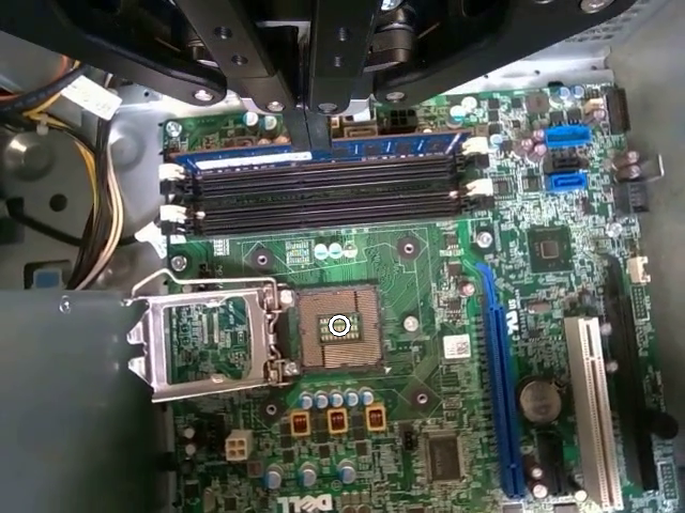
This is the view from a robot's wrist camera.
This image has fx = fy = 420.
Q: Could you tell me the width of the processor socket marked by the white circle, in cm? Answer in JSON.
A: {"value_cm": 4.0}
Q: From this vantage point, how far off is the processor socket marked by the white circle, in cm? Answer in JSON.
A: {"value_cm": 21.3}
